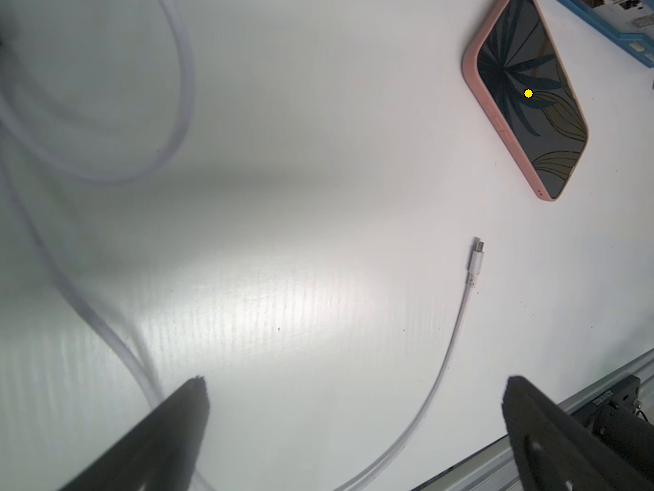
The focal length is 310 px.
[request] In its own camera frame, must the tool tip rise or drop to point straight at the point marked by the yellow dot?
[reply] Nudge it up.
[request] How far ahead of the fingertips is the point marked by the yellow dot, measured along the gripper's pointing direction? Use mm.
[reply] 172 mm more.
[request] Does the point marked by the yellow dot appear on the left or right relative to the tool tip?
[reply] I'm going with right.
